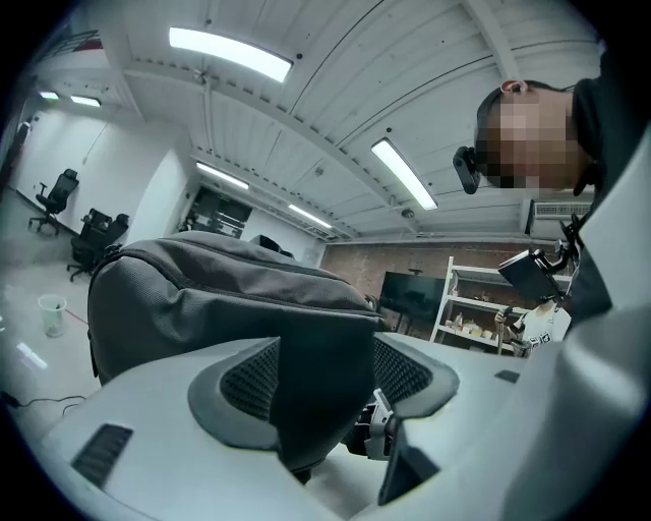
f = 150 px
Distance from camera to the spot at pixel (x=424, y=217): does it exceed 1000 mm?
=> yes
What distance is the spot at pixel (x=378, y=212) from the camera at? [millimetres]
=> 3195 mm
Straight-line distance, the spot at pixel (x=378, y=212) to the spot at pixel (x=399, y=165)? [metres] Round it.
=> 1.81 m
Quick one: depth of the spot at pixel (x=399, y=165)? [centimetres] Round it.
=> 142 cm
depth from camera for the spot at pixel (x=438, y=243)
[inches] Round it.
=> 109 in
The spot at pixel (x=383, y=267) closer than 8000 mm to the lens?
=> yes
